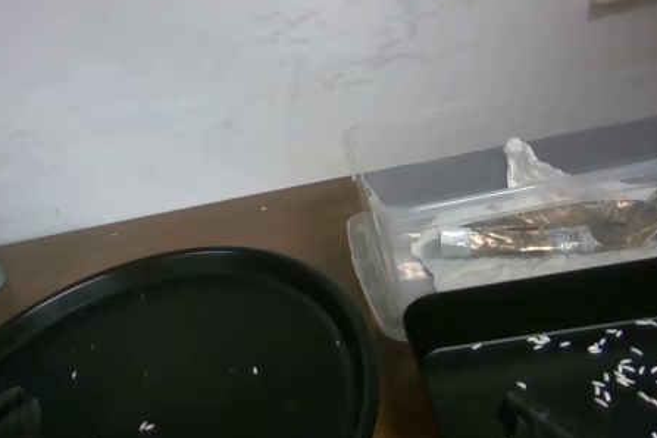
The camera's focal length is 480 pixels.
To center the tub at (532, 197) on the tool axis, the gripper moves 6.2 inches to the right and 0.9 inches down.
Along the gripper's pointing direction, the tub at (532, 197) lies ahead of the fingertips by 7.6 inches.
